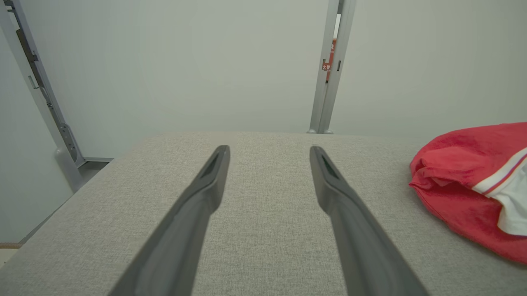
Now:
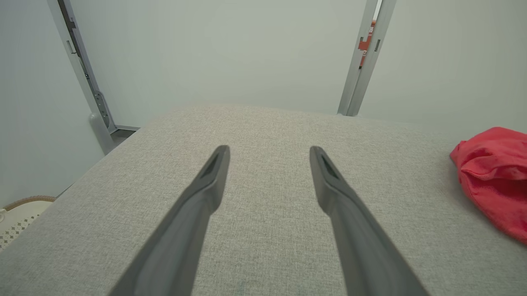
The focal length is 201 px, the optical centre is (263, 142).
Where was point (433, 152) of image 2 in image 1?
[393, 164]
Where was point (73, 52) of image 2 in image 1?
[35, 86]
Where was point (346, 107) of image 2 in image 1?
[317, 126]
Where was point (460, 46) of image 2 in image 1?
[410, 62]
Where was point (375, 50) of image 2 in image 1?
[337, 70]
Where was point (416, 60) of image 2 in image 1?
[373, 76]
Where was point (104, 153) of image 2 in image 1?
[73, 189]
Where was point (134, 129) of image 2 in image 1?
[106, 160]
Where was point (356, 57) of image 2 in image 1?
[321, 78]
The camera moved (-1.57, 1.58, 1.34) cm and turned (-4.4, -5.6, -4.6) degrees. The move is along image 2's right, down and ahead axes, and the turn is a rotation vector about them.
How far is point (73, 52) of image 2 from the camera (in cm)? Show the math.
Match in image 1: (35, 86)
Lens distortion: too large to triangulate
Estimated depth ≈ 53.2 cm
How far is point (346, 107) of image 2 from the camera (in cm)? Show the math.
Match in image 1: (317, 126)
Lens distortion: small
Corrected for the turn = (317, 126) rotated by (4.4, 5.6, 4.6) degrees = (341, 115)
Shift in y = 115 − 107 = 8 px, too small to triangulate
Estimated depth ≈ 73.3 cm
